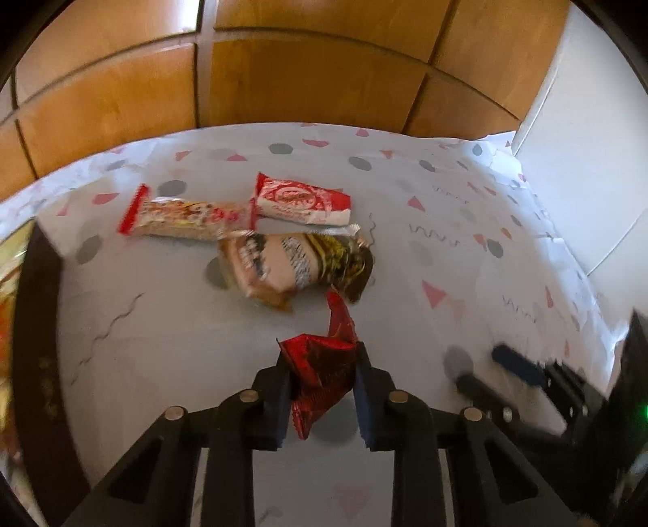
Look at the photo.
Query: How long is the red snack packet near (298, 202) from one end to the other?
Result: Approximately 88 millimetres
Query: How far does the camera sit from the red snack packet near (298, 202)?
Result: Approximately 206 millimetres
